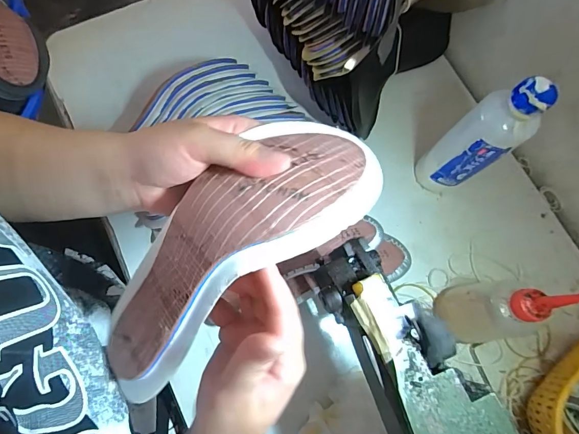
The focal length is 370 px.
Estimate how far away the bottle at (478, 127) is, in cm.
40.1
